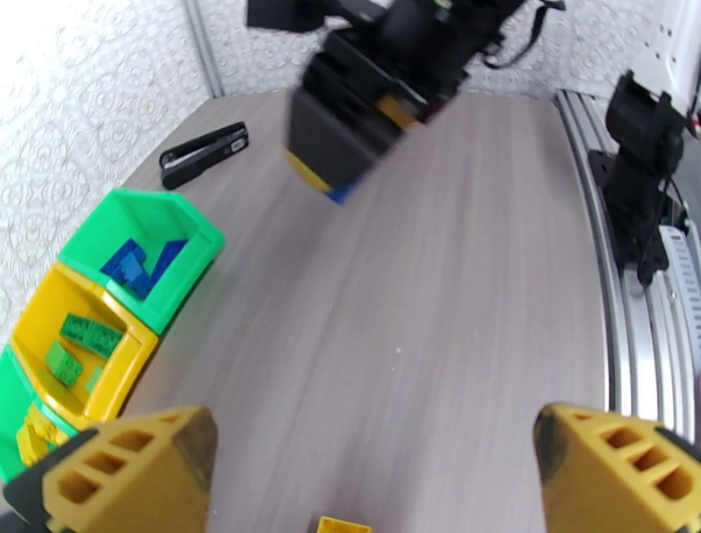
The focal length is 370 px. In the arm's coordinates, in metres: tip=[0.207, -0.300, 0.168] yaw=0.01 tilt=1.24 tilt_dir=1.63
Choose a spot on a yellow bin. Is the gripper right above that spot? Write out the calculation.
Yellow bin: at (64, 293)
Spot straight below the gripper: (401, 490)
Offset right in the image ≈ -0.369 m
Offset up in the image ≈ 0.151 m
Image right, in the arm's axes = (cos(yaw), sin(yaw)) = (cos(0.01), sin(0.01)) = (1.000, 0.010)
Image up, in the arm's axes = (-sin(yaw), cos(yaw)) = (-0.010, 1.000)
Move = offset right × image right + offset up × image up = -0.369 × (1.000, 0.010) + 0.151 × (-0.010, 1.000) = (-0.371, 0.147) m
Target = tip + move = (0.207, -0.300) + (-0.371, 0.147) = (-0.164, -0.153) m
Distance to move = √((-0.371)² + 0.147²) = 0.399 m
Lined up (within 0.02 m)? 0.399 ≥ 0.02, so no
